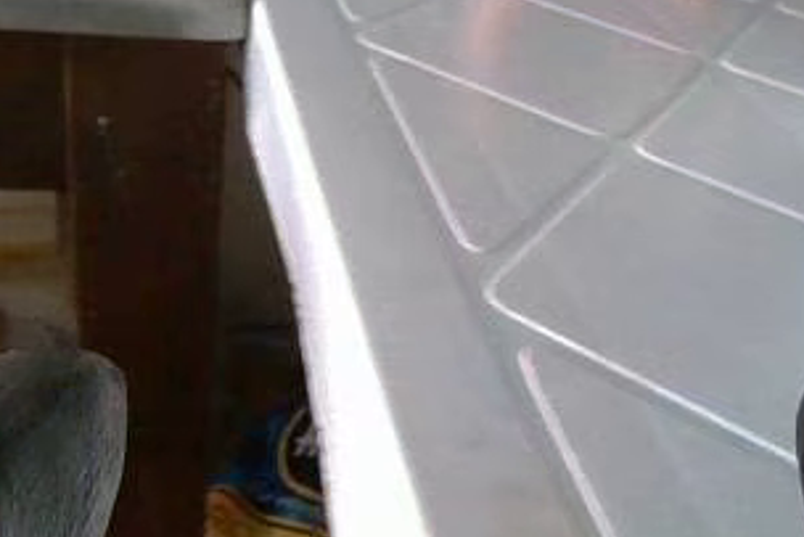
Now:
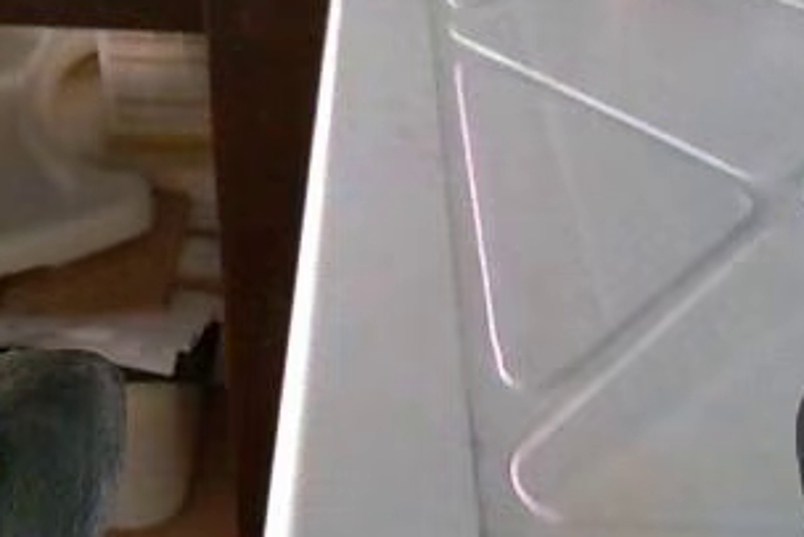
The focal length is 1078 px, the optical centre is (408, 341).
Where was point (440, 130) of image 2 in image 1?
[546, 481]
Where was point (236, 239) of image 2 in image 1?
hidden
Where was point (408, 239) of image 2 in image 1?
out of view
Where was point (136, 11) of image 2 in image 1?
out of view
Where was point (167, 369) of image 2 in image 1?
out of view
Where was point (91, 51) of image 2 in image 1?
out of view
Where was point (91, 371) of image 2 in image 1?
on the gripper
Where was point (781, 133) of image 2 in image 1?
out of view
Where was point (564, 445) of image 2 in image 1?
out of view
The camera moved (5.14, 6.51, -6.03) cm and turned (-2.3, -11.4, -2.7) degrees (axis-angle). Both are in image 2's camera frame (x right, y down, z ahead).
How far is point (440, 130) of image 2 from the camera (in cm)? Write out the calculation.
In image 1: (546, 481)
Lens distortion: small
With the camera's turn undone = (546, 481) rotated by (2.3, 11.4, 2.7) degrees = (765, 454)
Disparity in x = 765 - 440 = 325 px
Pixels from centre = 765 - 408 = 357 px
Depth = (focal length · move right - pixels from centre · move ahead) / disparity = (1078 · 5.14 - 357 · (-6.03)) / 325 = (5540.92 - (-2152.71)) / 325 = 7693.63 / 325 = 23.7 cm
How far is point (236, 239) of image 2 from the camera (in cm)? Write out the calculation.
In image 1: hidden, so can't triangulate
Depth ≈ 59.0 cm
